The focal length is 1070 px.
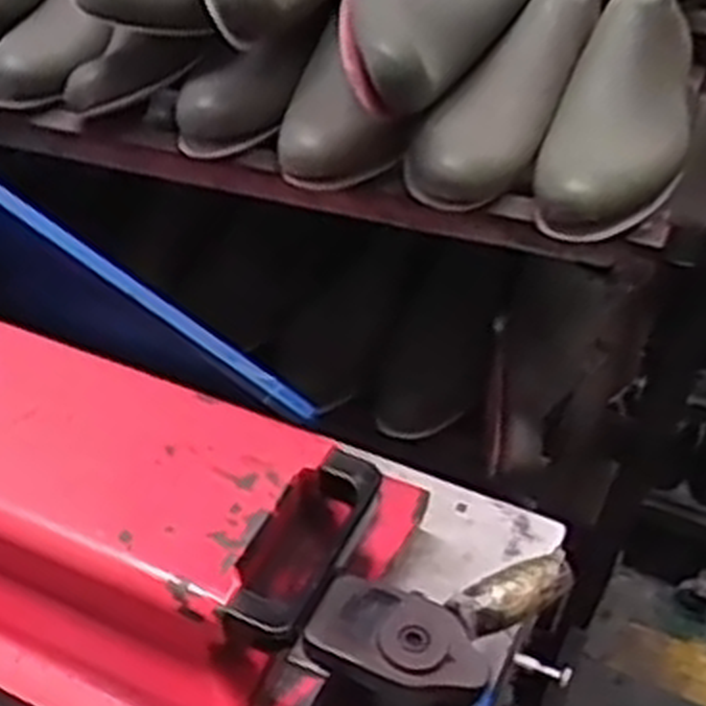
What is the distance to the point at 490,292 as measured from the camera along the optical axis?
3.528ft

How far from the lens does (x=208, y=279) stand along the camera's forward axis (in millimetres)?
1128

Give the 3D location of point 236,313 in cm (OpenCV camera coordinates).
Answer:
(-12.5, -4.1, 114.5)

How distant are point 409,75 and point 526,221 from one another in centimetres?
13.2

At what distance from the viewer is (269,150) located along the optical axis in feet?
2.757

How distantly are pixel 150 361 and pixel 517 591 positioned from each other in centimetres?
36.5

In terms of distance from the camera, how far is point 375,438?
3.105ft

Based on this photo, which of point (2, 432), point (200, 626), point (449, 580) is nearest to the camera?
point (200, 626)

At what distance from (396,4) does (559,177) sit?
159 mm

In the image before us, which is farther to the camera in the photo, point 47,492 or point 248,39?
point 248,39

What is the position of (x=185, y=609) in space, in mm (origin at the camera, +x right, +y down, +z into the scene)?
(-96, 147, 596)

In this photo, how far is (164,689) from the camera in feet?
2.060

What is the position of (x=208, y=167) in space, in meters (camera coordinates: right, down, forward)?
(-0.113, -0.141, 0.838)

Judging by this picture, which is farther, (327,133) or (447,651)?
(327,133)

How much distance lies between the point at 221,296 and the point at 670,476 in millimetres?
935

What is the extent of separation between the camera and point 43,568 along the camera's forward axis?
0.643 metres

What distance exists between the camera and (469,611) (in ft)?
2.233

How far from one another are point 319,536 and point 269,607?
0.378 ft

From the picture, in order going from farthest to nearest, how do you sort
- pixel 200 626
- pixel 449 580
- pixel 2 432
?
pixel 449 580 > pixel 2 432 > pixel 200 626

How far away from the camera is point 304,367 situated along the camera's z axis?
116.5 cm

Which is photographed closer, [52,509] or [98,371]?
[52,509]

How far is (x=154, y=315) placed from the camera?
86.4 centimetres

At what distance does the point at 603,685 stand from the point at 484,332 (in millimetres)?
839
